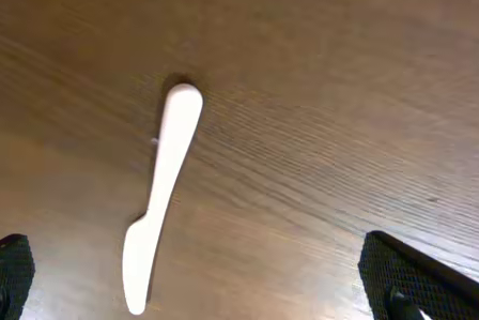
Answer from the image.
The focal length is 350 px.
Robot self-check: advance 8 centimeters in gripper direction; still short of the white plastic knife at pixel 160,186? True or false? True.
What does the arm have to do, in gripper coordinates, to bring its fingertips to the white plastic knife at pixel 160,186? Move 2.6 centimeters to the left, 7.0 centimeters down and 12.7 centimeters forward.
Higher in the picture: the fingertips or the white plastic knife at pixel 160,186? In the picture, the white plastic knife at pixel 160,186 appears higher than the fingertips.
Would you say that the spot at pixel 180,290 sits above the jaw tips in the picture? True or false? False.
